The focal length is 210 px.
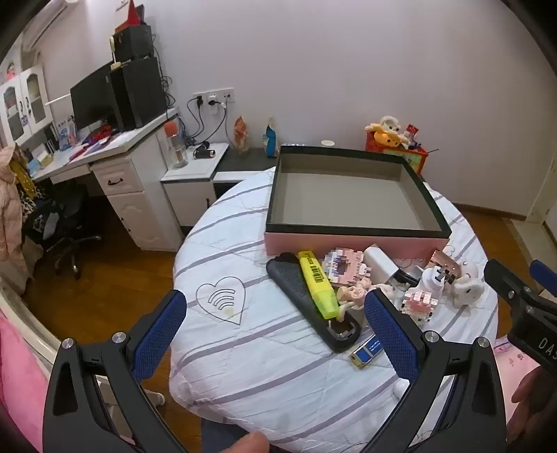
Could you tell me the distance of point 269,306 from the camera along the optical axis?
9.66 inches

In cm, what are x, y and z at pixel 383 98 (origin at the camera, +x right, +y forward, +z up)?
(62.5, 93.1, 73.8)

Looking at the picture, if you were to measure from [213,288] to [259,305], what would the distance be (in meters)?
0.064

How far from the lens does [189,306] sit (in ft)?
0.803

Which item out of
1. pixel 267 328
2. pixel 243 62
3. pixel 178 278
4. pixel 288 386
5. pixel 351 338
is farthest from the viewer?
pixel 243 62

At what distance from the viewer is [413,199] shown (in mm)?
353

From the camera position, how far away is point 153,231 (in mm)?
1085

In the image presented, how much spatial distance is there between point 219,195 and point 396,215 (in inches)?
35.54

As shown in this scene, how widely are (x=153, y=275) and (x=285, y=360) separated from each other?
3.844 feet

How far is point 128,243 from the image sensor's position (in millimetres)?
1288

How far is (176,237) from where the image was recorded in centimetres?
121.2

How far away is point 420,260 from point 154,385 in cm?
111.2

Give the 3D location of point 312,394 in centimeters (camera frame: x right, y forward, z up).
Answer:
(4.0, 16.9, -16.8)

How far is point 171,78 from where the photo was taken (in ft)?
3.041

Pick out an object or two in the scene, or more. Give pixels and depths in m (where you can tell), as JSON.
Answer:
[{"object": "blue lighter", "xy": [366, 352], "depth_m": 0.186}, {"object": "yellow highlighter", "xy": [319, 284], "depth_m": 0.233}, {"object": "white charger", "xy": [381, 263], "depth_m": 0.240}, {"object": "monitor", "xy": [94, 101]}, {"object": "black case", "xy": [296, 289], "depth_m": 0.248}, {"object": "empty pink box", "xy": [348, 240], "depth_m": 0.264}]

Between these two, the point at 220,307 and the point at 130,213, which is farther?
the point at 130,213

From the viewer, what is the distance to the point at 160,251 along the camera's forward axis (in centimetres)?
123.3

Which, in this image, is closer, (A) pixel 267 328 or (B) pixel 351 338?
(B) pixel 351 338
